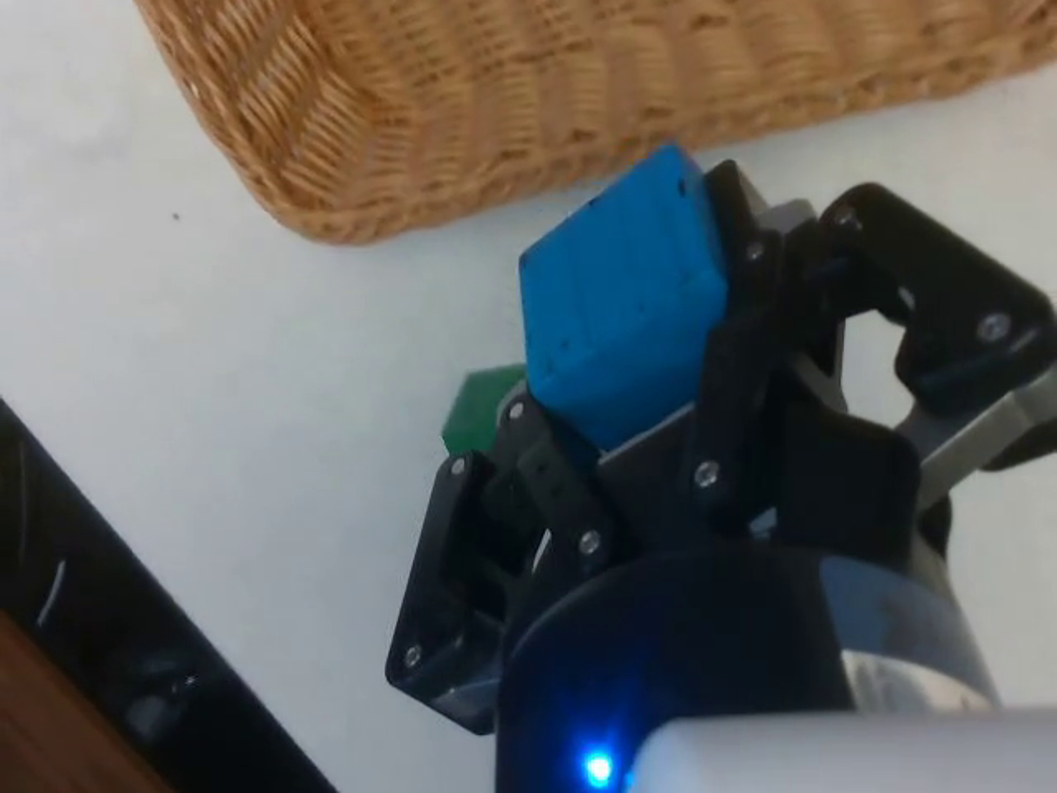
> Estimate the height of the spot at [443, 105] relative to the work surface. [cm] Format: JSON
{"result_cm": 1.9}
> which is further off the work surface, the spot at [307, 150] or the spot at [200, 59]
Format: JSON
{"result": "spot at [200, 59]"}
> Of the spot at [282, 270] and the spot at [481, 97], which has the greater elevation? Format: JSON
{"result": "spot at [481, 97]"}
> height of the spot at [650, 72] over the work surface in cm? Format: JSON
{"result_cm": 3.5}
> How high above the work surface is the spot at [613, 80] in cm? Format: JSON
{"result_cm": 3.5}
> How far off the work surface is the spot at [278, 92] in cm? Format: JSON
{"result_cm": 3.9}
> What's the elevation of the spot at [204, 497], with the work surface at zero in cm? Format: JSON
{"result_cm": 0.0}
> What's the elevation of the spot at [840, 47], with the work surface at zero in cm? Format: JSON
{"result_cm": 4.1}
